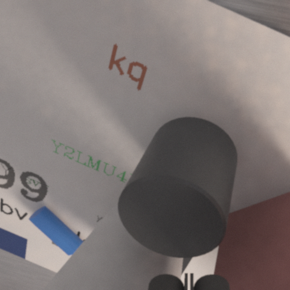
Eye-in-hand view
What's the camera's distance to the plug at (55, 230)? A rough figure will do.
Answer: Depth: 24 centimetres.
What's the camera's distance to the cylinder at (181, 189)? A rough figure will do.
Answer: Depth: 13 centimetres.
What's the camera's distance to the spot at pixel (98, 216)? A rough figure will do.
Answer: Depth: 23 centimetres.
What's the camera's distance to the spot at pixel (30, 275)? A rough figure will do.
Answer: Depth: 31 centimetres.
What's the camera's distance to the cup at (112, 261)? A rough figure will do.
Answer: Depth: 17 centimetres.
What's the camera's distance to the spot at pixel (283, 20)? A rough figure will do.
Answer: Depth: 13 centimetres.
